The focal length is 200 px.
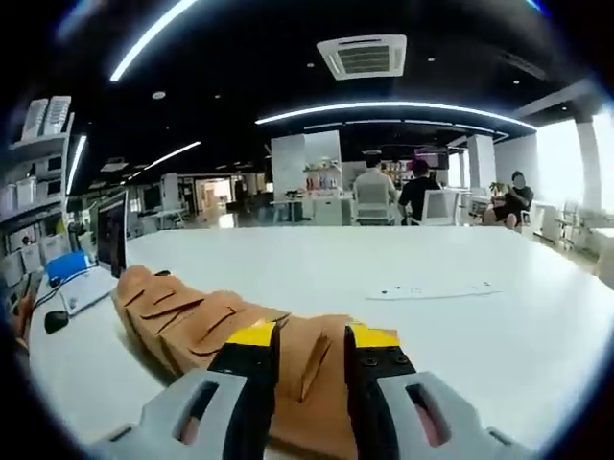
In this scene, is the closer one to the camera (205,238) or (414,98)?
(205,238)

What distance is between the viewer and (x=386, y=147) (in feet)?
15.611

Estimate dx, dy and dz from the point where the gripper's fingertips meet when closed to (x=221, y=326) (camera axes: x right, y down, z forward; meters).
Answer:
(-0.089, 0.026, 0.019)

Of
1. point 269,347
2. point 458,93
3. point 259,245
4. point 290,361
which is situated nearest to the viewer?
point 269,347

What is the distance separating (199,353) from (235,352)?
0.084 m

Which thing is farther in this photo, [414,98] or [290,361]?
[414,98]

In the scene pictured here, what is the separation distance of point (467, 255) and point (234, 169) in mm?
5254

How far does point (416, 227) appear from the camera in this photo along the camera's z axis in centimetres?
79.9

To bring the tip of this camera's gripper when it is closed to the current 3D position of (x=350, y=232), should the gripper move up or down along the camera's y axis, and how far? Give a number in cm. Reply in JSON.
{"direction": "up", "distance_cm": 5.2}

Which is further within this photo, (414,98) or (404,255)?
(414,98)

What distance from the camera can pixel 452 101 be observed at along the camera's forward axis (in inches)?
97.56

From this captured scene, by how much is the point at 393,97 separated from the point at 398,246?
3534 mm

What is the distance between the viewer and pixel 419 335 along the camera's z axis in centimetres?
21.9

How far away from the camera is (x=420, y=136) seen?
4.468 metres

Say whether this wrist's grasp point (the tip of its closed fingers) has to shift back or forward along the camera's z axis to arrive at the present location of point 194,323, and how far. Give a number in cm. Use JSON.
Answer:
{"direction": "forward", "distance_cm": 2.2}

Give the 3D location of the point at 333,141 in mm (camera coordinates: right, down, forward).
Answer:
(440, -1836, 3810)

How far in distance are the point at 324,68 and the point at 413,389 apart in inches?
121.53

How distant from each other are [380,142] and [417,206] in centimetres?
348.2

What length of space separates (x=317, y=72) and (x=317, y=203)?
6.768 ft

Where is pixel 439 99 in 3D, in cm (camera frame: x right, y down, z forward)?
(233.8, -241.9, 253.5)

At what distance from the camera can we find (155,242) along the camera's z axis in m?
0.881

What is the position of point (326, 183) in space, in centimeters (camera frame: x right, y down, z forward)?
(28.9, -93.0, 383.8)

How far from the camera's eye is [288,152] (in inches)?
199.11

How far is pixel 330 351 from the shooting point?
123 mm

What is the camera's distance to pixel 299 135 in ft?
16.127

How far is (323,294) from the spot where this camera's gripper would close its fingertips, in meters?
0.243

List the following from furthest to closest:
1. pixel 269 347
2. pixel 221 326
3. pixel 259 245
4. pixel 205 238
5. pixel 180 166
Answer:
pixel 180 166 > pixel 205 238 > pixel 259 245 > pixel 221 326 > pixel 269 347
